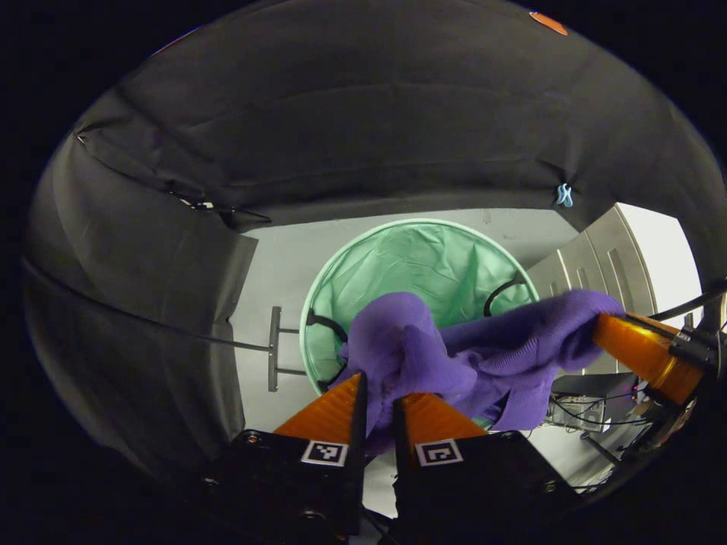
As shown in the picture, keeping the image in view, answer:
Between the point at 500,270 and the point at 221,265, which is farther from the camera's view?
the point at 221,265

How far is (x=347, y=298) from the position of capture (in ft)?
1.39

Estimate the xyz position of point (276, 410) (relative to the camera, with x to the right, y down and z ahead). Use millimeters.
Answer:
(-297, 509, 637)

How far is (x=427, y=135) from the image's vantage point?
1.788 ft

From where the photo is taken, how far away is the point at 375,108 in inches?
17.76

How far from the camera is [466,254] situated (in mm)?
418

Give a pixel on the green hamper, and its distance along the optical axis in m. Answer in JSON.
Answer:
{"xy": [420, 261], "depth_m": 0.495}

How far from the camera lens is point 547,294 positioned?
0.54 m

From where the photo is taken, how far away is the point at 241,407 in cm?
64.1

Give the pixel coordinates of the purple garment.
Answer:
(458, 352)

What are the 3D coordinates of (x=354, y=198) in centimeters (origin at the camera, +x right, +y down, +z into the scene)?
(-3.5, -28.7, 79.4)

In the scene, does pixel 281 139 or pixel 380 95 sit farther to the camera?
pixel 281 139

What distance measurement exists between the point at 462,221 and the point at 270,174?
2.382 feet

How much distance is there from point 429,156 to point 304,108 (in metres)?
0.39

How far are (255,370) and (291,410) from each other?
0.19 meters

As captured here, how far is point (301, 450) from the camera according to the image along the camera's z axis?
6.2 cm

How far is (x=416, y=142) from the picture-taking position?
0.57 m

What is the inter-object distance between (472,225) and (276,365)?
36.21 inches

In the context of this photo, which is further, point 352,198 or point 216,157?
point 352,198
